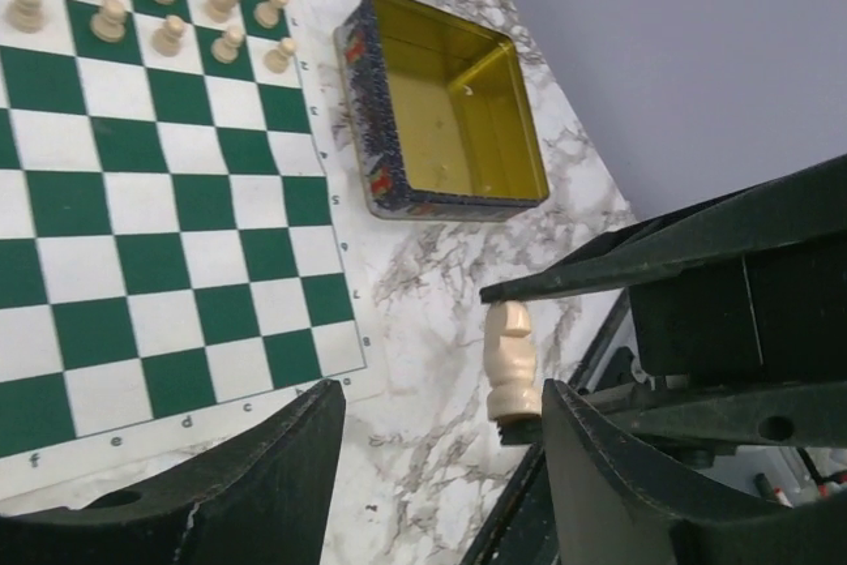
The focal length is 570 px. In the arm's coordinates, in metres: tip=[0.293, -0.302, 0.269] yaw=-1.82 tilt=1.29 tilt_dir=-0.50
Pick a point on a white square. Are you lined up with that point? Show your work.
White square: pixel (12, 349)
Going straight down, the gripper lands at: (171, 457)
Error right in the picture: about -0.085 m
Error up in the picture: about 0.050 m
Picture right, in the arm's axes = (cos(yaw), sin(yaw)) = (cos(-1.82), sin(-1.82)) = (-0.247, -0.969)
Picture up, in the arm's axes = (-sin(yaw), cos(yaw)) = (0.969, -0.247)
Move = error right * picture right + error up * picture up = -0.085 * (-0.247, -0.969) + 0.050 * (0.969, -0.247) = (0.069, 0.070) m
Target = tip + move = (0.293, -0.302) + (0.069, 0.070) = (0.362, -0.232) m
Length of the move = sqrt(0.069^2 + 0.070^2) = 0.098 m
Lined up (within 0.02 m)? 0.098 >= 0.02, so no
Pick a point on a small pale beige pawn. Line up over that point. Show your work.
Small pale beige pawn: pixel (507, 346)
Going straight down, the gripper lands at: (171, 457)
Error right in the picture: about 0.027 m
Error up in the picture: about 0.018 m
Picture right, in the arm's axes = (cos(yaw), sin(yaw)) = (cos(-1.82), sin(-1.82)) = (-0.247, -0.969)
Picture up, in the arm's axes = (-sin(yaw), cos(yaw)) = (0.969, -0.247)
Move = error right * picture right + error up * picture up = 0.027 * (-0.247, -0.969) + 0.018 * (0.969, -0.247) = (0.011, -0.031) m
Target = tip + move = (0.293, -0.302) + (0.011, -0.031) = (0.304, -0.333) m
Length of the move = sqrt(0.011^2 + (-0.031)^2) = 0.033 m
Already lined up (within 0.02 m)? 0.033 >= 0.02, so no
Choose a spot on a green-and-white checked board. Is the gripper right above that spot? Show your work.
Green-and-white checked board: pixel (135, 307)
Going straight down, the gripper lands at: (171, 457)
Error right in the picture: about -0.034 m
Error up in the picture: about 0.083 m
Picture right, in the arm's axes = (cos(yaw), sin(yaw)) = (cos(-1.82), sin(-1.82)) = (-0.247, -0.969)
Picture up, in the arm's axes = (-sin(yaw), cos(yaw)) = (0.969, -0.247)
Move = error right * picture right + error up * picture up = -0.034 * (-0.247, -0.969) + 0.083 * (0.969, -0.247) = (0.089, 0.012) m
Target = tip + move = (0.293, -0.302) + (0.089, 0.012) = (0.382, -0.290) m
Length of the move = sqrt(0.089^2 + 0.012^2) = 0.090 m
Lined up (within 0.02 m)? 0.090 >= 0.02, so no
